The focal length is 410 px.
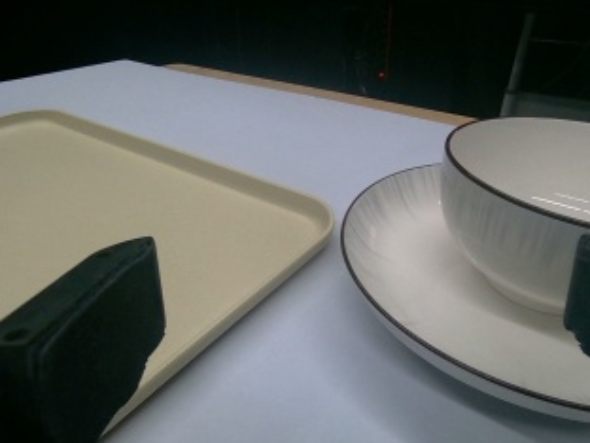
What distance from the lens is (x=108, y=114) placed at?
46.3cm

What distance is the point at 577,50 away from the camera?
1328 mm

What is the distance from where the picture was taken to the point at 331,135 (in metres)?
0.389

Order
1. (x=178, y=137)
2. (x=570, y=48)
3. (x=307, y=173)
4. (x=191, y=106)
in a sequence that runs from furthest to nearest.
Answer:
(x=570, y=48) → (x=191, y=106) → (x=178, y=137) → (x=307, y=173)

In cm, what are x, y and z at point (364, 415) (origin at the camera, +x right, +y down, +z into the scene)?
(2.6, 7.2, 15.0)

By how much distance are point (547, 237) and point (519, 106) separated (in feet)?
5.333

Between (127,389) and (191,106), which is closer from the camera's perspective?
(127,389)

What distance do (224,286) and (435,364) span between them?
0.112m

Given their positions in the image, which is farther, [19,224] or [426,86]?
[426,86]

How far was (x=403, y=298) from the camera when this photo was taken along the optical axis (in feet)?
0.634

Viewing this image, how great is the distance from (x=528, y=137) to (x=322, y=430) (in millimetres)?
177

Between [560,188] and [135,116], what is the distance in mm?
407

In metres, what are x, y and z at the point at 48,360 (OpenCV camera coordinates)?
(-0.032, 0.018, 0.056)

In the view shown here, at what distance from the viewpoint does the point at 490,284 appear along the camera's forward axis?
204 millimetres

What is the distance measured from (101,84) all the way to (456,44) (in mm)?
1450

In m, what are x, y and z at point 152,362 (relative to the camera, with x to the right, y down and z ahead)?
(-0.058, 0.058, 0.172)

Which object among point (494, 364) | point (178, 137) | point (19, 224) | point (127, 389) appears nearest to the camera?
point (127, 389)

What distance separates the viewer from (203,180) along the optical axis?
1.016ft

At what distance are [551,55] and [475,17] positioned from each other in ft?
1.019

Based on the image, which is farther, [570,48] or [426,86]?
[426,86]

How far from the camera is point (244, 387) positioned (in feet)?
0.538

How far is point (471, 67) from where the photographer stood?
1.586 meters

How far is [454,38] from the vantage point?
5.179ft
